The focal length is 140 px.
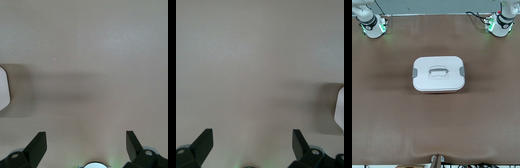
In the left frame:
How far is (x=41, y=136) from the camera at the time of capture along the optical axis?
0.465 feet

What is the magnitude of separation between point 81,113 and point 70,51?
11.16 inches

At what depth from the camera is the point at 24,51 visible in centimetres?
60.8

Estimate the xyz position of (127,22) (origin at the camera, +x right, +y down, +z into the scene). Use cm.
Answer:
(17.4, -24.7, 53.2)

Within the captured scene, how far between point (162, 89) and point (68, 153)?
555 mm

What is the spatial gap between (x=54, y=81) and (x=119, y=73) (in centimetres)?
29.1

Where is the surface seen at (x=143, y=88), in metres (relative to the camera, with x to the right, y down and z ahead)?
(0.265, 0.019, 0.581)

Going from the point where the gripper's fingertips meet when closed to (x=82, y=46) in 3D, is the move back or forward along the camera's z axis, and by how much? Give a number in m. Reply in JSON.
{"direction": "forward", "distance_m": 0.409}

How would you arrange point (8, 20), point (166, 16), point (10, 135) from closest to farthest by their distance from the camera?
point (166, 16) < point (8, 20) < point (10, 135)

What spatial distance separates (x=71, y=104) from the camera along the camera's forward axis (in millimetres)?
636

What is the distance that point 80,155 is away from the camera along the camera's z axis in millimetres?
694

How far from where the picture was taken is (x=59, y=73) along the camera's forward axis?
610 mm

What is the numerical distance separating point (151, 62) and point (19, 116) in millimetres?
664

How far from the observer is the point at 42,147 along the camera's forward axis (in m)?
0.144

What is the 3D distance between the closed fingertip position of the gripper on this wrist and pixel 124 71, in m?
0.460

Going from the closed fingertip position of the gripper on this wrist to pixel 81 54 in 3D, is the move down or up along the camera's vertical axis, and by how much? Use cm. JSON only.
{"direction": "up", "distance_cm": 18.8}

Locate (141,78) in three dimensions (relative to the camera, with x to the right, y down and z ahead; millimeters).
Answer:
(253, -25, 573)

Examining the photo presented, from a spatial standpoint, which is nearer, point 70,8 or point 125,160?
point 70,8

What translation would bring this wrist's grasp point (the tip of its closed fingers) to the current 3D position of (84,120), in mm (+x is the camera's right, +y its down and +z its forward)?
(-2, 114, 483)

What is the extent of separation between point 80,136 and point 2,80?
427 millimetres

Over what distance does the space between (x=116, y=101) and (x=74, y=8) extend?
16.98 inches

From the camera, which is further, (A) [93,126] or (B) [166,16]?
(A) [93,126]

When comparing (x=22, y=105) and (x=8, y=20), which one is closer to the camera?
(x=8, y=20)

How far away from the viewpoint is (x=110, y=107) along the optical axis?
0.617m

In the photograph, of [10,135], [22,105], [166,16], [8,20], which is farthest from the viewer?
[10,135]

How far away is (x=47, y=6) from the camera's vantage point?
1.820ft

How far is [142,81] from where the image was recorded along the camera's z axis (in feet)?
1.888
